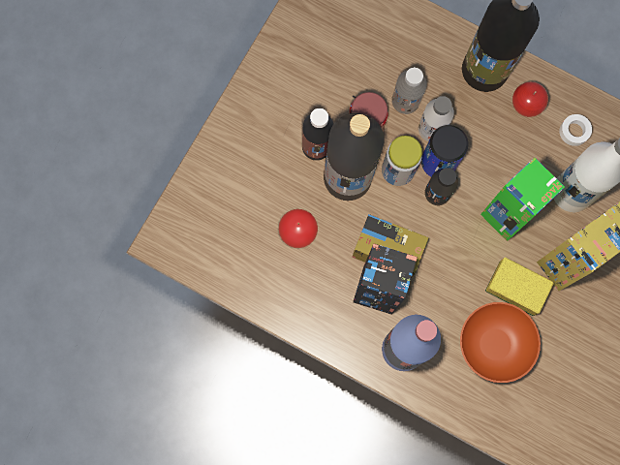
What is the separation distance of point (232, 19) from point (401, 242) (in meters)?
1.03

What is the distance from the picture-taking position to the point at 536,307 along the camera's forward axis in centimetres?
174.9

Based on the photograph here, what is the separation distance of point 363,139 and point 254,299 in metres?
0.39

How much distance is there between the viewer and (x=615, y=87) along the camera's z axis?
2518 millimetres

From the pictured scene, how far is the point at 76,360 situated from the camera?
234.9 centimetres

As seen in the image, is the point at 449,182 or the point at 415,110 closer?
the point at 449,182

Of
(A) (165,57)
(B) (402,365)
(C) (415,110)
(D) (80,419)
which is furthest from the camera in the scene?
(A) (165,57)

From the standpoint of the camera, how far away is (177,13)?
2.53 m

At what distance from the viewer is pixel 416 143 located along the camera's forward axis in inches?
67.53

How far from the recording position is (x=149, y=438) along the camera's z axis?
2317 mm

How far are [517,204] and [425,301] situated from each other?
0.858ft

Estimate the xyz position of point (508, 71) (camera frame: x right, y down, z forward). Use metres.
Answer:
(0.349, -0.284, 1.781)

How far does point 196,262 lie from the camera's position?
1.79 metres

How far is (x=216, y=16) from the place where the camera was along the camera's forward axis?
253.3cm

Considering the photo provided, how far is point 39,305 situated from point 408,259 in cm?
111.8

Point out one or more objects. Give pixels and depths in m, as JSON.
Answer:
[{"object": "box", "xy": [521, 199], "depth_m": 1.611}, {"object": "bowl", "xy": [500, 342], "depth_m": 1.771}]

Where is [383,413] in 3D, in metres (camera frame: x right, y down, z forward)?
(0.169, 0.419, 2.341)
